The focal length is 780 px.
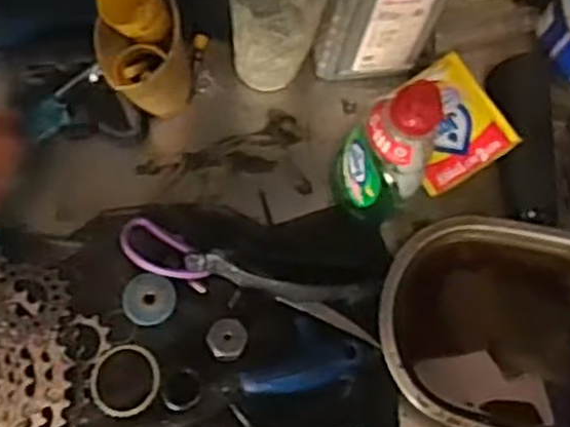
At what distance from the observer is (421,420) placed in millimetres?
546

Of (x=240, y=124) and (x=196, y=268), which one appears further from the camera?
(x=240, y=124)

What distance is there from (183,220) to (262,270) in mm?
69

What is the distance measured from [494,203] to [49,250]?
13.14 inches

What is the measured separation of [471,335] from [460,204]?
0.335 ft

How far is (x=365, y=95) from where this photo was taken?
62.3 centimetres

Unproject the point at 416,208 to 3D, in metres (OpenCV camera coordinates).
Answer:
(0.101, -0.004, 0.605)

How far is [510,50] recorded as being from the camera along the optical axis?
658 millimetres

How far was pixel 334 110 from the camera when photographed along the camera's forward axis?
0.620m

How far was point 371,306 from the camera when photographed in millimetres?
555

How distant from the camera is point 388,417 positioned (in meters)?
0.539

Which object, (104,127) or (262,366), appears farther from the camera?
(104,127)

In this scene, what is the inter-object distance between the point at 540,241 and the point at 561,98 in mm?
132

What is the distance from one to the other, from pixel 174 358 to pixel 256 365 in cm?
5.7

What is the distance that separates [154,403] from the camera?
20.52 inches

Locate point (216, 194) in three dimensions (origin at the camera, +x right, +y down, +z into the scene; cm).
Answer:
(-5.3, -1.5, 59.0)

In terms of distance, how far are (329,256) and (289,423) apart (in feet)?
0.417

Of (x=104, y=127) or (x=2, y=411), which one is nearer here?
(x=2, y=411)

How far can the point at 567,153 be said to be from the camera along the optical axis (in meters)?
0.617

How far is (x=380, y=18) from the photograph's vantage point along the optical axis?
1.770 feet

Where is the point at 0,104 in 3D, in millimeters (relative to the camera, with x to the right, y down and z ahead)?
(-157, -60, 422)
